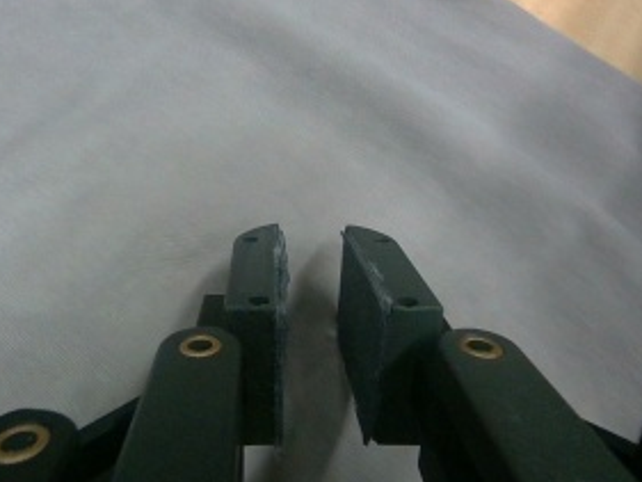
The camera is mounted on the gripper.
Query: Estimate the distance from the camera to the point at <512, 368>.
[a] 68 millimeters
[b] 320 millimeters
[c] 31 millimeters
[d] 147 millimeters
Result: a
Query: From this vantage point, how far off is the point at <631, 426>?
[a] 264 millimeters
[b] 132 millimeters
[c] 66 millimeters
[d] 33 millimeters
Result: b
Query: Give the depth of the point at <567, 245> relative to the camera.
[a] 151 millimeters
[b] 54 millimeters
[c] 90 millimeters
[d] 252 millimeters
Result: a
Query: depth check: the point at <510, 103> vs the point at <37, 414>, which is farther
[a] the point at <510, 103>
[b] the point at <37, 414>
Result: a
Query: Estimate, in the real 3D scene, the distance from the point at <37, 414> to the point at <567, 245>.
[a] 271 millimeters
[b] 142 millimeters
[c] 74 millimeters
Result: b
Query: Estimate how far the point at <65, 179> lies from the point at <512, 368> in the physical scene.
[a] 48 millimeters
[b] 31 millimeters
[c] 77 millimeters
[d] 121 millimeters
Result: d
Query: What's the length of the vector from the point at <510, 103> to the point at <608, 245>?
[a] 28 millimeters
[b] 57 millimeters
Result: b
